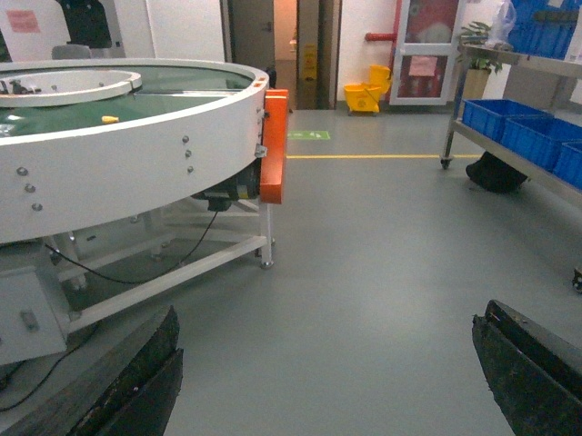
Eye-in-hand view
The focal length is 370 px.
Q1. camera to point (100, 79) distance pls
Roughly is fine. Reply in plain English.
A1. From the look of it, point (100, 79) is 1.7 m from the camera.

Q2. whats closer to the camera point (550, 55) or point (38, 266)
Reply in plain English.
A2. In the depth comparison of point (550, 55) and point (38, 266), the closer one is point (38, 266).

Q3. Quick one: depth of point (150, 290)? Roughly is fine. Reply in plain English.
A3. In this image, the depth of point (150, 290) is roughly 1.4 m.

Q4. How far from the camera would you say point (117, 79) is? Roughly is fine. Reply in plain English.
A4. The depth of point (117, 79) is 1.7 m.

Q5. From point (38, 266), how far is point (276, 255)? Roughly is fine. Reply in plain English.
A5. As the crow flies, point (38, 266) to point (276, 255) is 1.1 m.

Q6. Ranking point (58, 420) and point (276, 255) by distance from the camera, which comes out farther? Reply in plain English.
A6. Between point (58, 420) and point (276, 255), the one lying at greater depth is point (276, 255).

Q7. How far is point (58, 420) located from point (100, 79)? Roughly is fine. Reply in plain English.
A7. A straight line from point (58, 420) to point (100, 79) would be 2.0 m long.

